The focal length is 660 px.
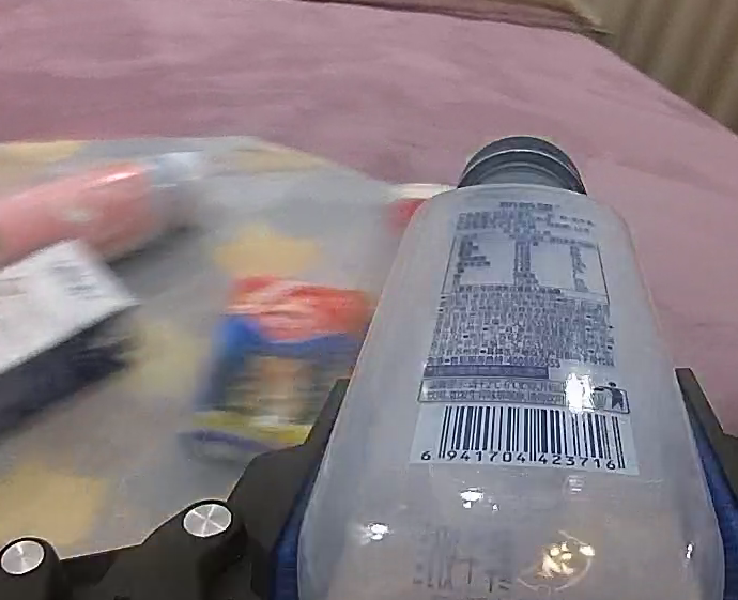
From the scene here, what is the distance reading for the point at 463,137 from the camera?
1015 millimetres

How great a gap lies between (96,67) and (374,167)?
51.2 centimetres

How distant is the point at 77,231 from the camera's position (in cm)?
29.2

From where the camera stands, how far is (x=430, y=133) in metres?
0.998

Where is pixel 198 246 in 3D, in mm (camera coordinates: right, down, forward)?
(-95, -27, 356)

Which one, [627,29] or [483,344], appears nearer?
[483,344]

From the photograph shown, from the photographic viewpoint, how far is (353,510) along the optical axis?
0.265 ft

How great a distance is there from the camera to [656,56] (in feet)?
7.161

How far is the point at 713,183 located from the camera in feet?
3.633

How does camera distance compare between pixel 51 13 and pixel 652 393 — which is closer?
pixel 652 393

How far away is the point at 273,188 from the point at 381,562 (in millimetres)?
356

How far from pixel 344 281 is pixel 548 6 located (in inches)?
68.69

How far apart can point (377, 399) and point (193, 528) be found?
3.2 cm

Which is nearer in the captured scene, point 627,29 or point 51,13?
point 51,13

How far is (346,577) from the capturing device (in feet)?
0.247

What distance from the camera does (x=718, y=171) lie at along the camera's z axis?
3.812 feet

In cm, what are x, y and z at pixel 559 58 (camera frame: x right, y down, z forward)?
(47.8, -62.2, 156.1)
